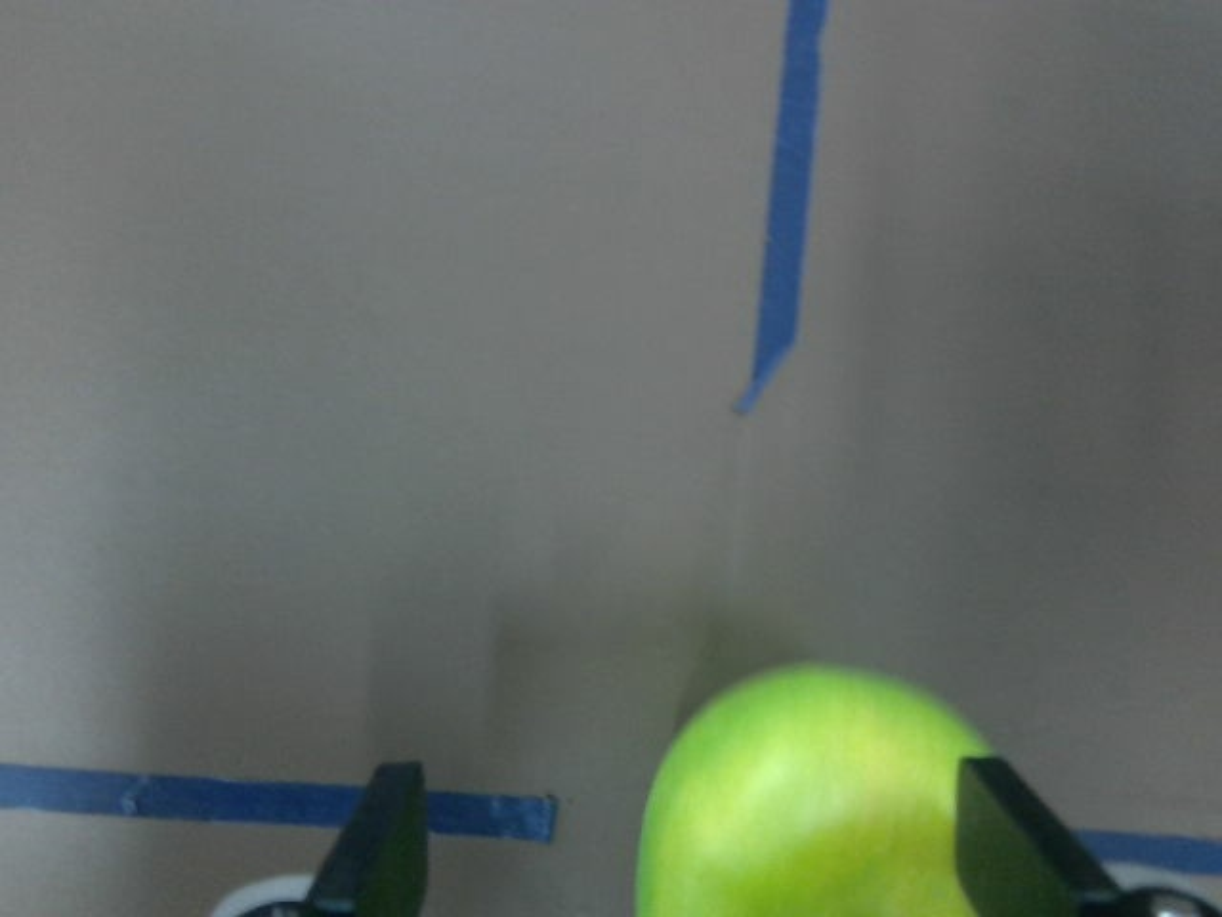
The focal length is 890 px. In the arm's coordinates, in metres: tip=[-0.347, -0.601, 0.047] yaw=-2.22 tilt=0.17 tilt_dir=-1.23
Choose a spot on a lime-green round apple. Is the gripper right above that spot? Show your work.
Lime-green round apple: pixel (804, 793)
Going straight down, the gripper lands at: (653, 715)
Error right in the image ≈ 0.033 m
Error up in the image ≈ -0.017 m
Image right, in the arm's axes = (cos(yaw), sin(yaw)) = (cos(-2.22), sin(-2.22)) = (-0.605, -0.797)
Image up, in the arm's axes = (-sin(yaw), cos(yaw)) = (0.797, -0.605)
Move = error right · image right + error up · image up = 0.033 · (-0.605, -0.797) + (-0.017) · (0.797, -0.605) = (-0.034, -0.016) m
Goal = tip + move = (-0.347, -0.601) + (-0.034, -0.016) = (-0.381, -0.617) m
Distance to move = √((-0.034)² + (-0.016)²) = 0.038 m
Lined up (within 0.02 m)? 0.038 ≥ 0.02, so no
